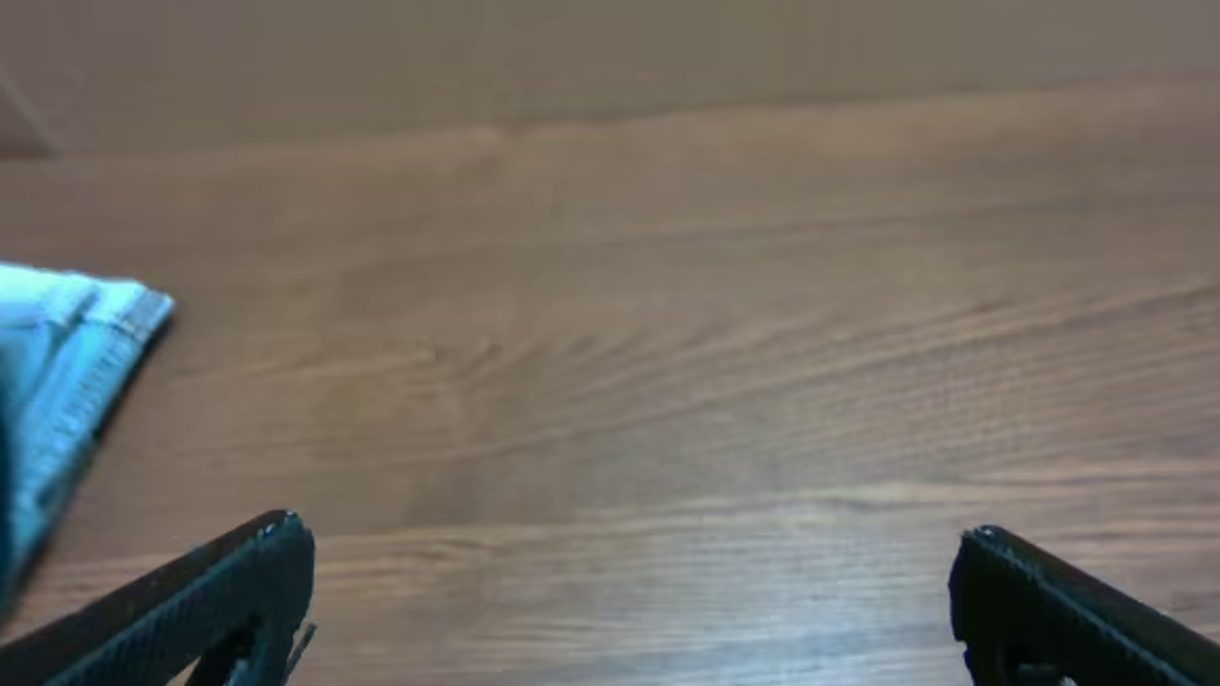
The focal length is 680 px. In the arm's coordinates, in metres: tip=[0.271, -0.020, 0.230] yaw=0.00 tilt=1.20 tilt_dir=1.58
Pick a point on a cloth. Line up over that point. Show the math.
Cloth: pixel (65, 323)
Spot straight below the gripper: below the image
Error right in the image ≈ -0.335 m
Error up in the image ≈ 0.219 m
Image right, in the arm's axes = (cos(yaw), sin(yaw)) = (cos(0.00), sin(0.00)) = (1.000, 0.000)
Image up, in the arm's axes = (-sin(yaw), cos(yaw)) = (0.000, 1.000)
Move = error right × image right + error up × image up = -0.335 × (1.000, 0.000) + 0.219 × (0.000, 1.000) = (-0.335, 0.219) m
Target = tip + move = (0.271, -0.020) + (-0.335, 0.219) = (-0.064, 0.199) m
Length of the move = √((-0.335)² + 0.219²) = 0.400 m
Lined up before the move (within 0.02 m)? 0.400 ≥ 0.02, so no
